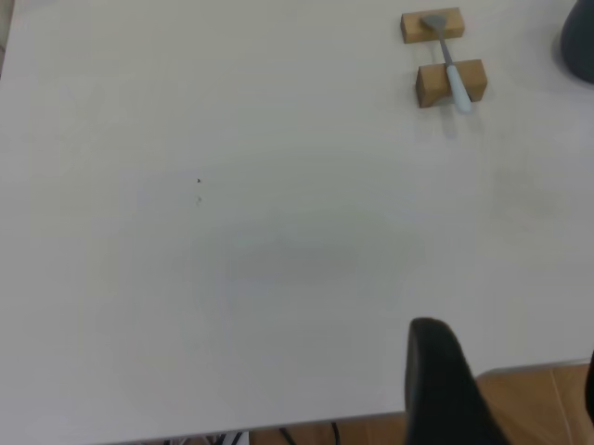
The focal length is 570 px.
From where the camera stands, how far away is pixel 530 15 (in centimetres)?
61.2

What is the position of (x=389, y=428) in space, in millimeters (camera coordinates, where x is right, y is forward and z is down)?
(175, 1164, 407)

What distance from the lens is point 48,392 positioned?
1.565 ft

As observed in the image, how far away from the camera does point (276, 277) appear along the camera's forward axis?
50.5 cm

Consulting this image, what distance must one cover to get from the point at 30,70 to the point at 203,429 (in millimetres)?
439

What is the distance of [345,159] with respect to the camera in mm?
552

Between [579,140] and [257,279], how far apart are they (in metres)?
0.329

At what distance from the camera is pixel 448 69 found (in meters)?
0.545

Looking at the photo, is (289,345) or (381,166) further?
(381,166)

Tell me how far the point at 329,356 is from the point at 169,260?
0.171 m

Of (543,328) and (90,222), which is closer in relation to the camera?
(543,328)

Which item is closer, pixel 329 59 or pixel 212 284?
pixel 212 284

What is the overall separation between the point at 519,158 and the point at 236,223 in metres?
0.272

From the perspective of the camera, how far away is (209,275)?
511mm

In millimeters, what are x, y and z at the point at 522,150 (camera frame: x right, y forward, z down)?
(207, 541, -74)

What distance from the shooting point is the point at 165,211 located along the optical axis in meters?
0.543

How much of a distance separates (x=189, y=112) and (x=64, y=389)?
0.291 m

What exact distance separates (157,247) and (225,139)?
13.1cm

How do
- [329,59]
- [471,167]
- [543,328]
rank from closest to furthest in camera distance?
1. [543,328]
2. [471,167]
3. [329,59]

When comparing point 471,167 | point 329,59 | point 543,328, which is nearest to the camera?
point 543,328

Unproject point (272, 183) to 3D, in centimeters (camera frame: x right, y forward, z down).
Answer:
(-3.0, 54.7, -4.5)

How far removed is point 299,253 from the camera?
513mm

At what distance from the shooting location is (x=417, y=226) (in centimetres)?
51.5
